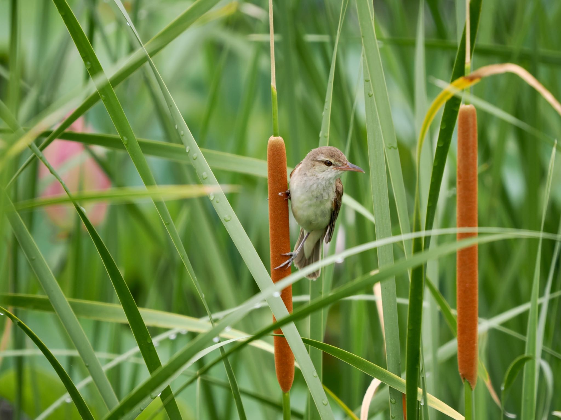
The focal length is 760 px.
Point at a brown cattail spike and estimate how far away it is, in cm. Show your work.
Location: (467, 252)
Endpoints: (467, 107), (472, 387)
Size in the image = √((472 − 467)² + (387 − 107)²) = 280 px
Real size ≈ 24.5 cm
Distance from the camera = focal length × real size / size in the image = 760 × 24.5 / 280 = 66.5 cm
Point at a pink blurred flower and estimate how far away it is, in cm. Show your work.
Location: (72, 177)
Endpoints: (70, 126), (71, 227)
Size in the image = √((71 − 70)² + (227 − 126)²) = 101 px
Real size ≈ 16.6 cm
Distance from the camera = focal length × real size / size in the image = 760 × 16.6 / 101 = 124.9 cm
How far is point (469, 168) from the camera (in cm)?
65.6
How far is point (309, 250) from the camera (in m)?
1.025
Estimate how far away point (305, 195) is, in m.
0.969
